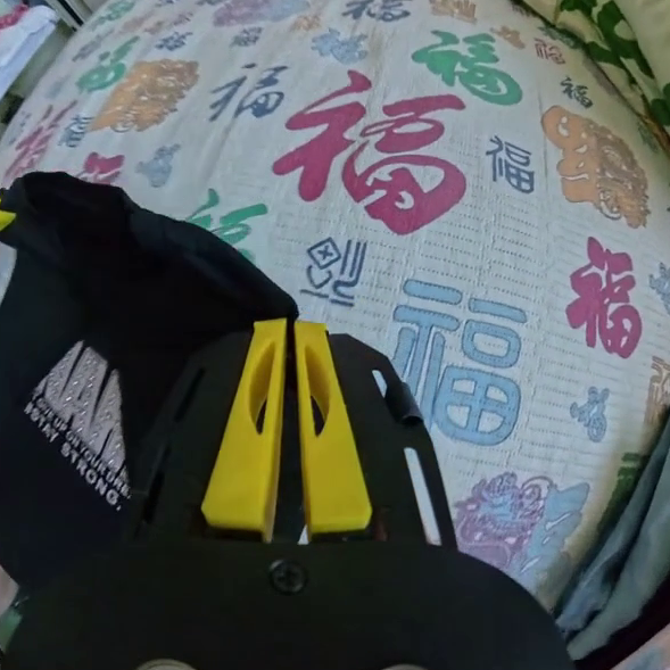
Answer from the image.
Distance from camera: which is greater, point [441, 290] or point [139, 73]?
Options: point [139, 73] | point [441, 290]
point [139, 73]
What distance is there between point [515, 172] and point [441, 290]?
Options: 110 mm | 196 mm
196 mm
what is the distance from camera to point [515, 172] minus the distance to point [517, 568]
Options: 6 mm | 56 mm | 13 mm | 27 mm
56 mm
